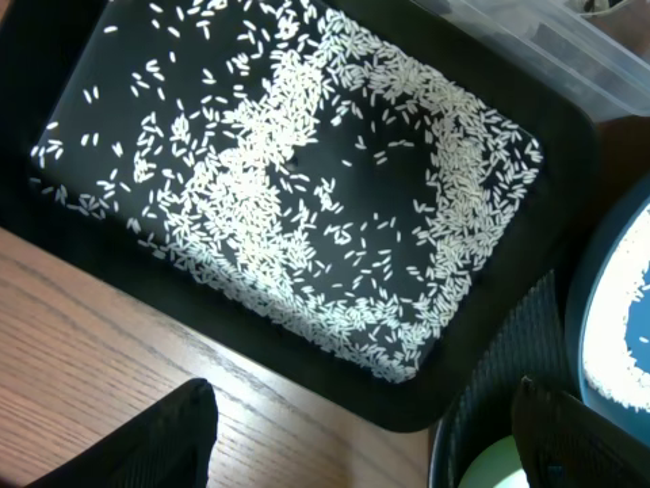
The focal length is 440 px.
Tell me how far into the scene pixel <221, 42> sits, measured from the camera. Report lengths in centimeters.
24.2 centimeters
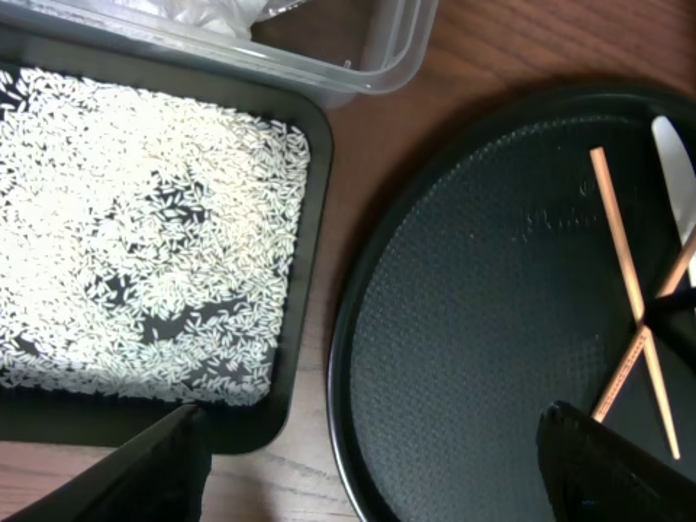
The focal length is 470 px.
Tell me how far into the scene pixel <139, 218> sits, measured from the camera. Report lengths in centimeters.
26.0 centimeters
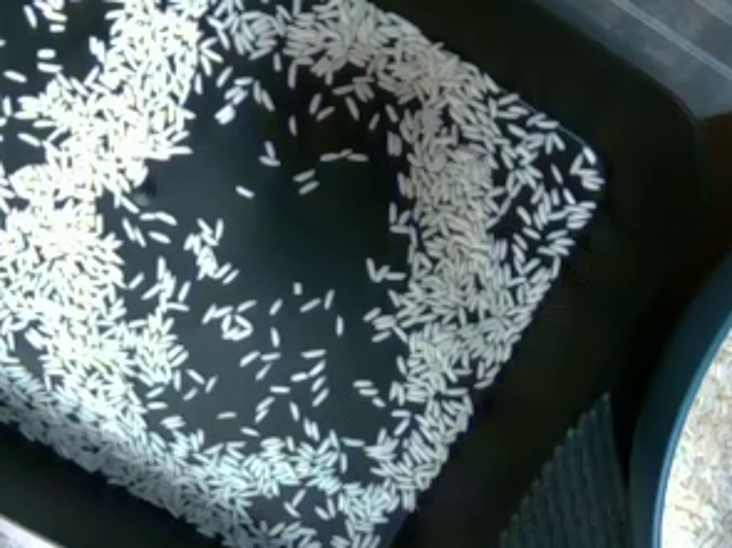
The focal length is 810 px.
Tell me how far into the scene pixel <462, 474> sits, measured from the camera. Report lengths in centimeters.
25.8 centimeters
